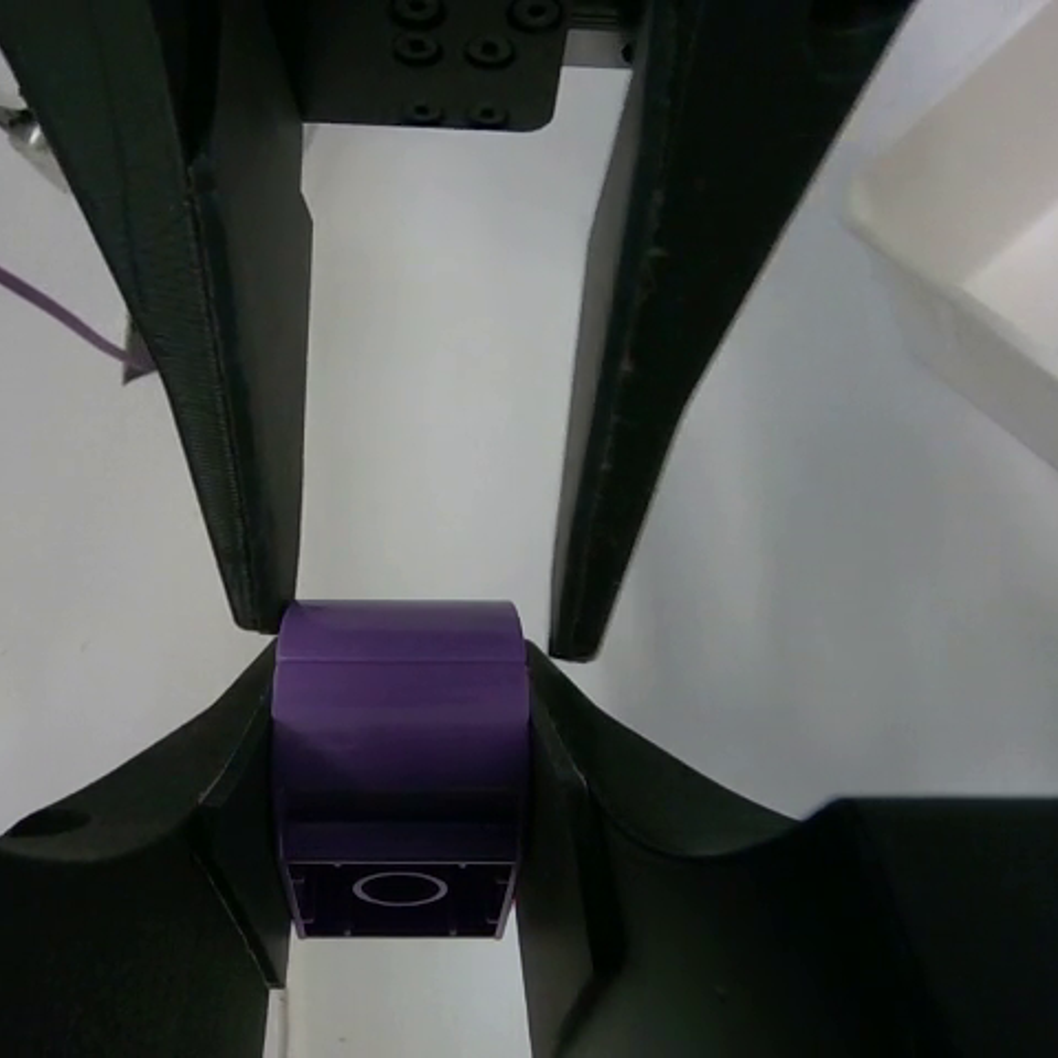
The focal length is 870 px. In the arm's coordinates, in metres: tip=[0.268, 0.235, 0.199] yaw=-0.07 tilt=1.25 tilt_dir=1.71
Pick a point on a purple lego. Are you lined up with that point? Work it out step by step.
Purple lego: at (397, 695)
Where the gripper would land if lowered straight down: (400, 665)
Error right in the image ≈ 0.021 m
Error up in the image ≈ -0.012 m
Image right, in the arm's axes = (cos(yaw), sin(yaw)) = (cos(-0.07), sin(-0.07)) = (0.998, -0.070)
Image up, in the arm's axes = (-sin(yaw), cos(yaw)) = (0.070, 0.998)
Move = error right · image right + error up · image up = 0.021 · (0.998, -0.070) + (-0.012) · (0.070, 0.998) = (0.020, -0.013) m
Goal = tip + move = (0.268, 0.235) + (0.020, -0.013) = (0.288, 0.222) m
Distance to move = √(0.020² + (-0.013)²) = 0.024 m
Lined up (within 0.02 m)? 0.024 ≥ 0.02, so no
